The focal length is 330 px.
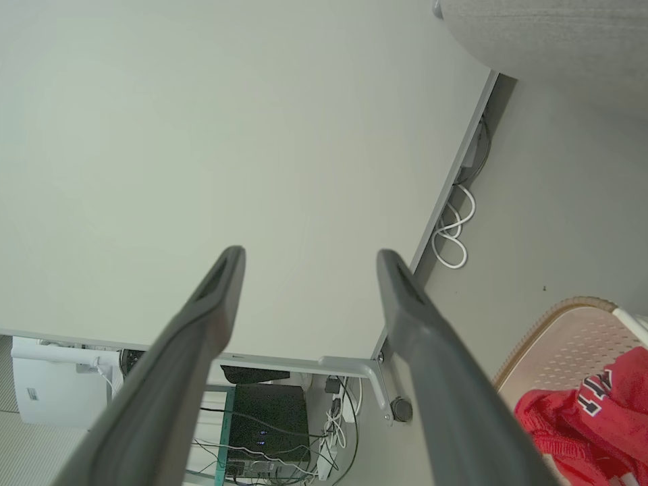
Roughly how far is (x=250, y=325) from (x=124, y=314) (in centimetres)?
33.7

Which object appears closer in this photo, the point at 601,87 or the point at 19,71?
the point at 601,87

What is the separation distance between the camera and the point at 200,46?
58.6cm

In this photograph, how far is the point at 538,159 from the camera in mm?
627

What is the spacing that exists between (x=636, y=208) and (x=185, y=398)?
60.5cm

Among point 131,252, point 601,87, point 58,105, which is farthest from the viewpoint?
point 131,252

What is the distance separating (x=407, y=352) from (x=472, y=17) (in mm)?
350

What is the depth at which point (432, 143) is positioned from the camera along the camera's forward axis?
0.74 meters

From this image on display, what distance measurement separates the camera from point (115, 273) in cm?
80.4

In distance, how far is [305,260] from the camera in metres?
0.85

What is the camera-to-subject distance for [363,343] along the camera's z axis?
1036 millimetres

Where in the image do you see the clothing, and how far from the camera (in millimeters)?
(613, 412), 318 millimeters

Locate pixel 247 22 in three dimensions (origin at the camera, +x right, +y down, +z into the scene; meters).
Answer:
(-0.137, -0.396, 0.578)

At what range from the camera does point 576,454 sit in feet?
1.05

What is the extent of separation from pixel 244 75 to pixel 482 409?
686mm

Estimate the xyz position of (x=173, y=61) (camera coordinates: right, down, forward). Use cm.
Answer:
(-27.7, -33.6, 59.2)

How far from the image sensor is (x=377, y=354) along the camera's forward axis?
1.07m

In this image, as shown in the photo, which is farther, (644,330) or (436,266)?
(436,266)
